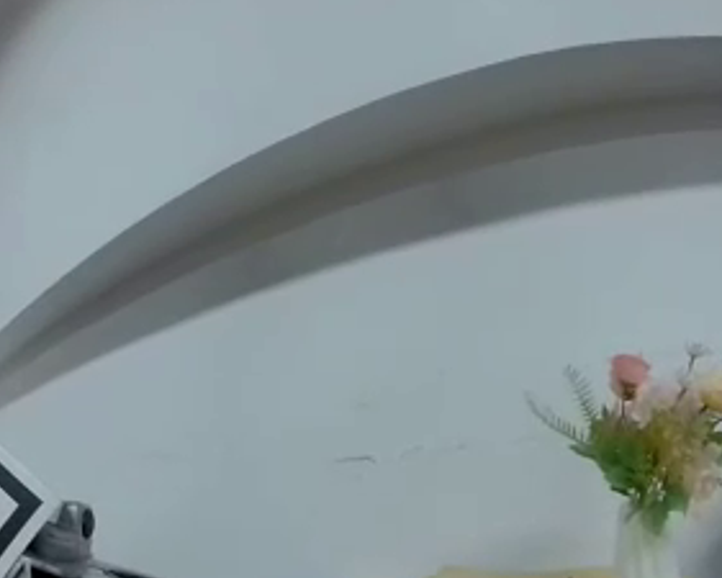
the depth at the spot at (402,229) (m)? Digits only.
=> 0.680
What distance separates the spot at (517,466) from the camera (m)? Digits only.
=> 0.542
Between the spot at (525,432) and the spot at (201,494), which is further from where the shot was taken?
=> spot at (201,494)
How far does the spot at (242,574) lie from the point of view of this shot (m)? Digits only.
=> 0.703
Depth estimate for the spot at (453,563), please. (in m) Digits only.
=> 0.546
